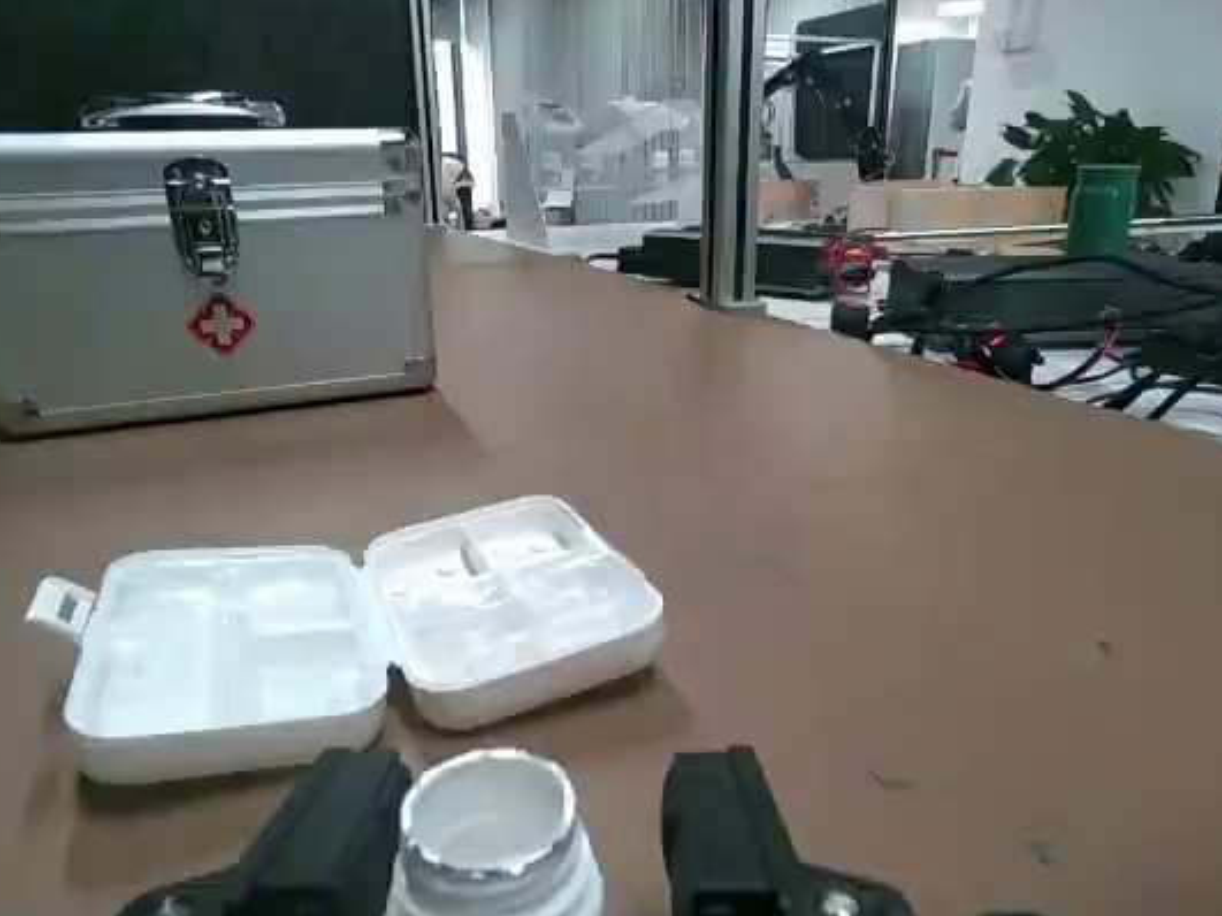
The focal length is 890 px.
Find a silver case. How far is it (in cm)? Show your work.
Location: (79, 286)
Edge pixels: (171, 131), (198, 415)
Size in the image = √((198 - 171)² + (415 - 131)²) = 285 px
Real size ≈ 15.5 cm
Depth = focal length × real size / size in the image = 890 × 15.5 / 285 = 48.4 cm
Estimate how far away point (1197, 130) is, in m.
3.350
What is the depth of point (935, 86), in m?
4.167
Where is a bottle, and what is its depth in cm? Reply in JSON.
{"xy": [493, 914], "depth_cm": 12.0}
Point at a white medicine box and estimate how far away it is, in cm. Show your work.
Location: (224, 657)
Edge pixels: (72, 679), (660, 595)
Size in the image = √((660 - 72)² + (679 - 595)²) = 594 px
Real size ≈ 15.3 cm
Depth = focal length × real size / size in the image = 890 × 15.3 / 594 = 22.9 cm
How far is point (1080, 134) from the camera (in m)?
3.513
